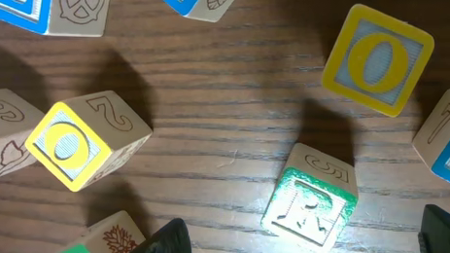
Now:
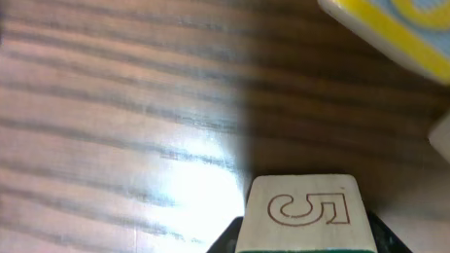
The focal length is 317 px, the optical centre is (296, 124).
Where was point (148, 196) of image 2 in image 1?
[242, 207]
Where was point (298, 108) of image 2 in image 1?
[325, 138]
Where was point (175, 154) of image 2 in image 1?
[255, 178]
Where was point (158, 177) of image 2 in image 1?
[247, 194]
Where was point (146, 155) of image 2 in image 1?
[238, 182]
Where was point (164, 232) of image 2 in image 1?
[255, 230]
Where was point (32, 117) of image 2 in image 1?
[172, 169]
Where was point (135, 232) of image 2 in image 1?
[237, 232]
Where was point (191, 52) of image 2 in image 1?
[257, 116]
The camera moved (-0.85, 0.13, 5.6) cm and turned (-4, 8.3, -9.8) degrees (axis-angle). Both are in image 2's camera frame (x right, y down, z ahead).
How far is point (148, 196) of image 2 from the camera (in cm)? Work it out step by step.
Same point in image 1: (242, 207)
Lens distortion: small
Corrected for the turn = (242, 207) rotated by (4, -8.3, 9.8) degrees = (183, 172)
Parallax in x = 183 - 148 = 35 px
Pixels from centre = 183 - 296 = -113 px
Depth = (focal length * move right - pixels from centre * move ahead) / parallax = (317 * (-0.85) - (-113) * 5.6) / 35 = (-269.45 - (-632.8)) / 35 = 363.35 / 35 = 10.4 cm
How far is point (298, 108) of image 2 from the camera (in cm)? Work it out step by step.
Same point in image 1: (325, 138)
Lens distortion: small
Corrected for the turn = (325, 138) rotated by (4, -8.3, 9.8) degrees = (278, 117)
Parallax in x = 278 - 298 = -20 px
Pixels from centre = 278 - 296 = -18 px
Depth = (focal length * move right - pixels from centre * move ahead) / parallax = (317 * (-0.85) - (-18) * 5.6) / (-20) = (-269.45 - (-100.8)) / (-20) = -168.65 / (-20) = 8.4 cm
